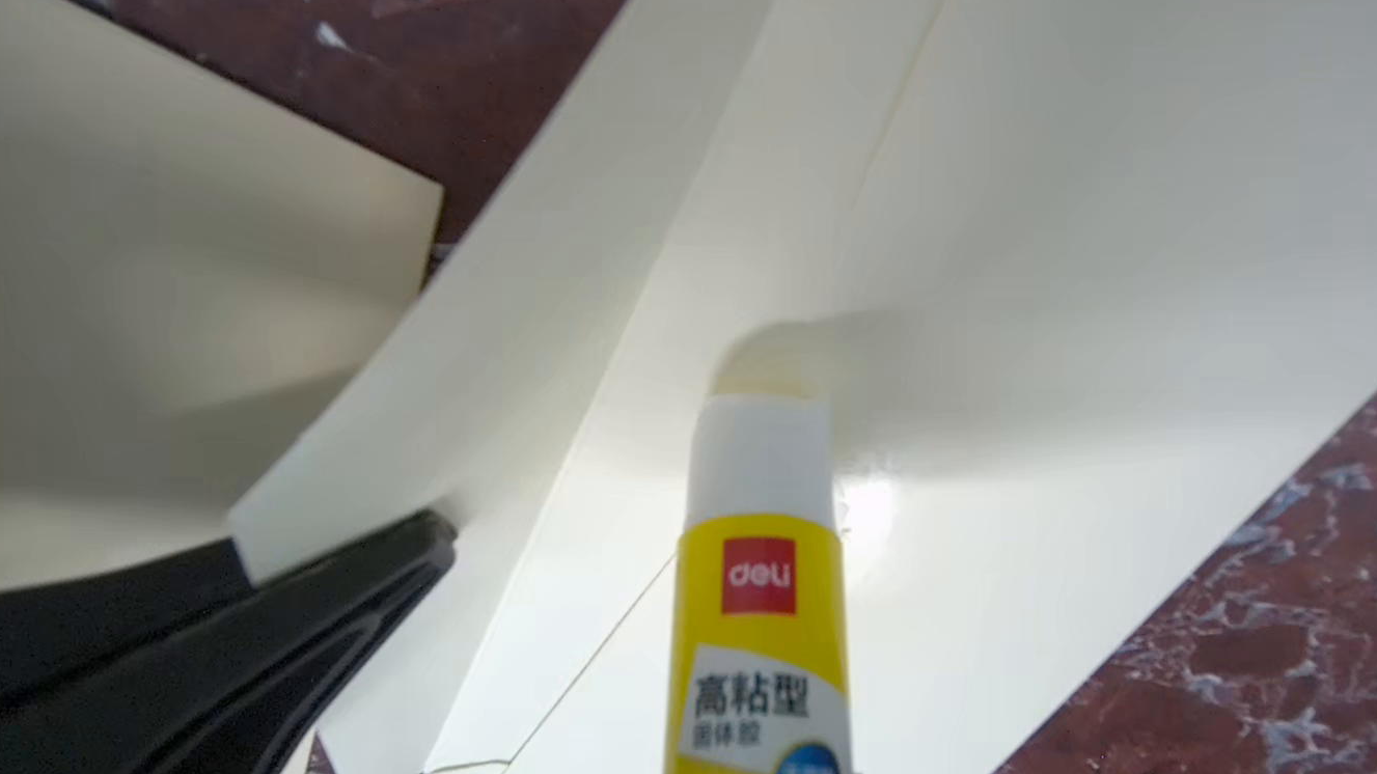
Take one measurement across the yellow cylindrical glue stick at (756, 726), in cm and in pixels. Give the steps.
Actual span ≈ 2.3 cm
Edge pixels: (667, 726), (848, 726)
Span in pixels = 848 - 667 = 181 px
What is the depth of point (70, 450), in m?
0.138
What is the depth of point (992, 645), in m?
0.143
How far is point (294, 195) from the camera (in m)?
0.113
